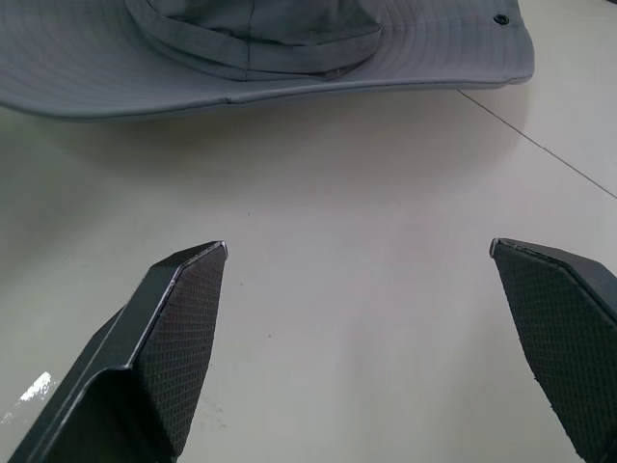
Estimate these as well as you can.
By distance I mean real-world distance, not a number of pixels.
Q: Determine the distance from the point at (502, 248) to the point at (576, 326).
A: It comes to 3.2 cm.
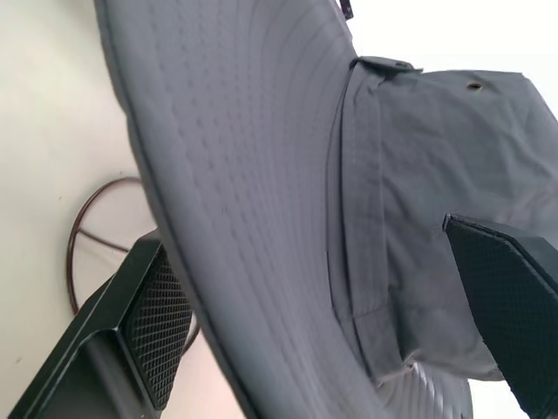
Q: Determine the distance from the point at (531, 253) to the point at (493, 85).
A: It comes to 12.7 cm.
